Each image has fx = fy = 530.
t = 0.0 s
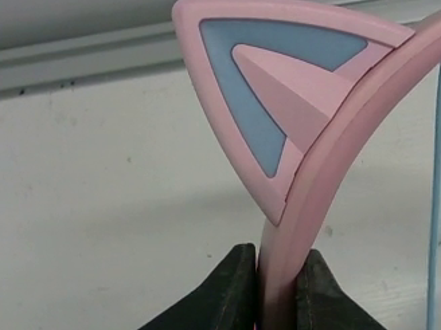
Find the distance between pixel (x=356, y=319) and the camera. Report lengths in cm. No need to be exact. 9 centimetres
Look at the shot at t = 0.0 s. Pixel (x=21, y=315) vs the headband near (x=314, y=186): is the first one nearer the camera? No
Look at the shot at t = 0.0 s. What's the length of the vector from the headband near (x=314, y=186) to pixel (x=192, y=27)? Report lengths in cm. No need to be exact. 4 centimetres
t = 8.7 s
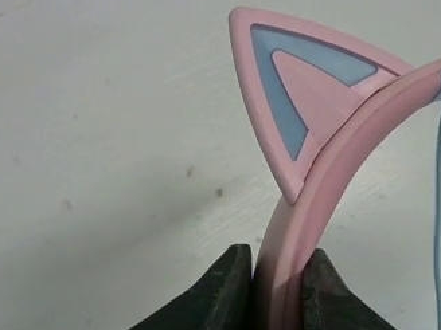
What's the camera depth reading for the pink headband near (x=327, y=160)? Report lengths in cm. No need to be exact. 13 centimetres
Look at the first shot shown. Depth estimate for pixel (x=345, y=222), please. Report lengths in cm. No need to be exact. 41 centimetres
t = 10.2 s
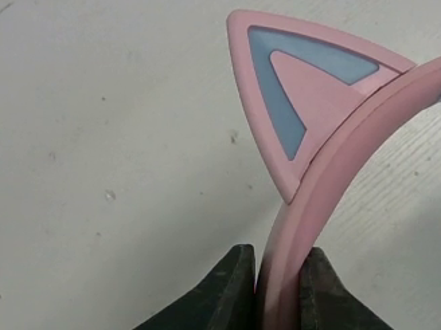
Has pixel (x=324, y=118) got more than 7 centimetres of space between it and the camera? Yes
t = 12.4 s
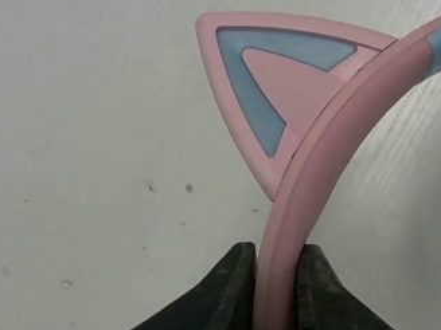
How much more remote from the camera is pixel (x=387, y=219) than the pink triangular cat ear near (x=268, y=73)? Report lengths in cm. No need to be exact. 19 centimetres
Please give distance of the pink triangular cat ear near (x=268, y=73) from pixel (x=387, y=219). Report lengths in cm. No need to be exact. 22 centimetres
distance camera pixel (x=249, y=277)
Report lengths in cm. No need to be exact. 13 centimetres
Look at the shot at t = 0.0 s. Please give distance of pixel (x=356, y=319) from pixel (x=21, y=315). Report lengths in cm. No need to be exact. 41 centimetres
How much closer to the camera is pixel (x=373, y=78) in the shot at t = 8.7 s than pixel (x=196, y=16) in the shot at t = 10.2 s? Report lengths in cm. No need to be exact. 23 centimetres
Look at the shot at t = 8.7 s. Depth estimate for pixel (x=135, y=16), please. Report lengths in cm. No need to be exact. 42 centimetres
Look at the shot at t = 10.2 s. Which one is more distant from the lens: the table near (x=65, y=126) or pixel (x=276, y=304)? The table near (x=65, y=126)
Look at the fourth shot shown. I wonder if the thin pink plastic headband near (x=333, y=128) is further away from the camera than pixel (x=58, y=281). No
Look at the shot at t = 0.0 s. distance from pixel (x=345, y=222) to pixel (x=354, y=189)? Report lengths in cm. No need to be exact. 3 centimetres
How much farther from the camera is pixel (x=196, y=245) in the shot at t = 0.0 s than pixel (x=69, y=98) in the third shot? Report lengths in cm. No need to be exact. 6 centimetres
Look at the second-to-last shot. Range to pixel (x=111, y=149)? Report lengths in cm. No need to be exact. 36 centimetres
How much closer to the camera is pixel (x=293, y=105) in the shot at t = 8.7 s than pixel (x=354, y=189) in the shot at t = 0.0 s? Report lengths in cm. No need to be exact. 28 centimetres
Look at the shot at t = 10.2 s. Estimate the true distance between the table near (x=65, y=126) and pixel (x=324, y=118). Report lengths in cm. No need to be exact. 27 centimetres
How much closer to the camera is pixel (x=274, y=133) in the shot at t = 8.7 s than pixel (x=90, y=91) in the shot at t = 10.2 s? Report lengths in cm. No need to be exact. 24 centimetres
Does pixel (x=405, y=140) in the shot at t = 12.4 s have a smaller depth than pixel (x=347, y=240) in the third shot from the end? Yes
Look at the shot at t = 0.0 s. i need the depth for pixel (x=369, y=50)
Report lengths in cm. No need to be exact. 12 centimetres
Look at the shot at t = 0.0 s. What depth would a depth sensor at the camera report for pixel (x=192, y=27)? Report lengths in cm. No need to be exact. 12 centimetres
